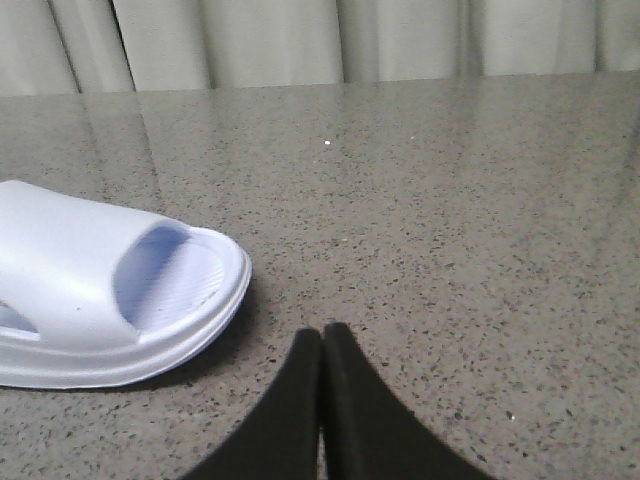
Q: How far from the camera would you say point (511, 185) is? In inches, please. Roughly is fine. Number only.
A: 13
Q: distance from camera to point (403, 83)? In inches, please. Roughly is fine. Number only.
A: 23
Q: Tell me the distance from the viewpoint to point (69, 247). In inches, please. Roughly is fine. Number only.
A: 8
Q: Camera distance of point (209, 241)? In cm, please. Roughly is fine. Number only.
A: 24
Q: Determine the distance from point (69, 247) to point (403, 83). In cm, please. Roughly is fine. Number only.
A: 46
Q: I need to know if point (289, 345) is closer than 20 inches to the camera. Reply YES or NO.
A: YES
